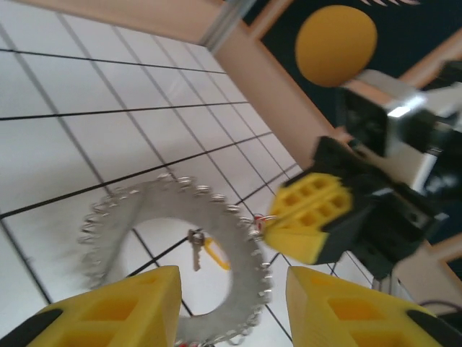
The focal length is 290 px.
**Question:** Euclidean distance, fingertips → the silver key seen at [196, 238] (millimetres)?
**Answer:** Something like 269 mm.

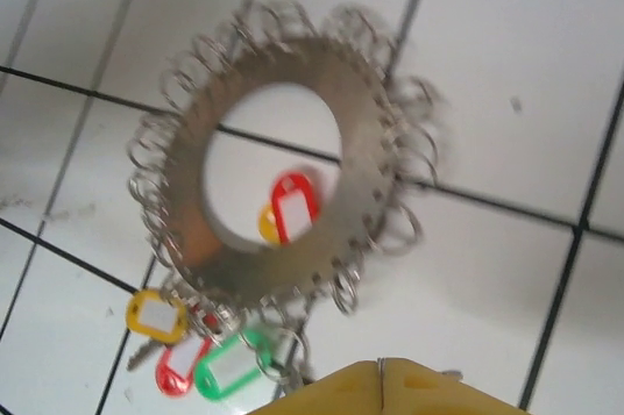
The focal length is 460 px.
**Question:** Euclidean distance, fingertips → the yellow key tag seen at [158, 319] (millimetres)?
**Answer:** Something like 186 mm.

